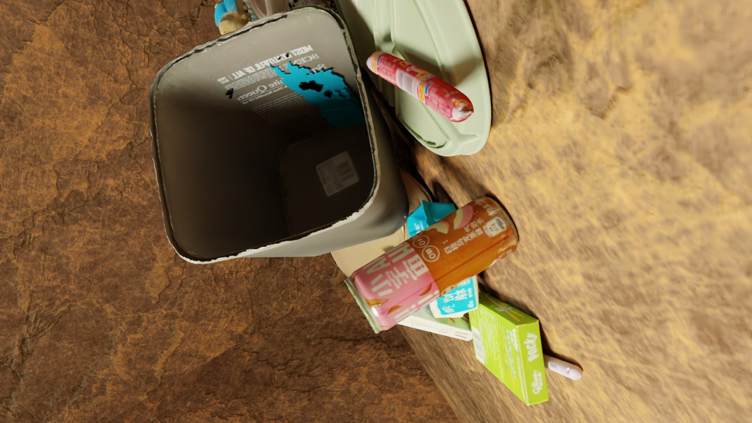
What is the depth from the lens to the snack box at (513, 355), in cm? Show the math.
Opposite edges: (480, 293), (547, 400)
True size across the view: about 14.4 cm
Size in pixels = sqrt((547 - 480)^2 + (400 - 293)^2) = 126 px
Focal length: about 540 px
Distance = focal length * true size / size in pixels = 540 * 14.4 / 126 = 61.7 cm
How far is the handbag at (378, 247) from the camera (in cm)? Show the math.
Opposite edges: (420, 183), (344, 274)
True size across the view: about 16.2 cm
Size in pixels = sqrt((420 - 344)^2 + (274 - 183)^2) = 119 px
Distance = focal length * true size / size in pixels = 540 * 16.2 / 119 = 73.5 cm
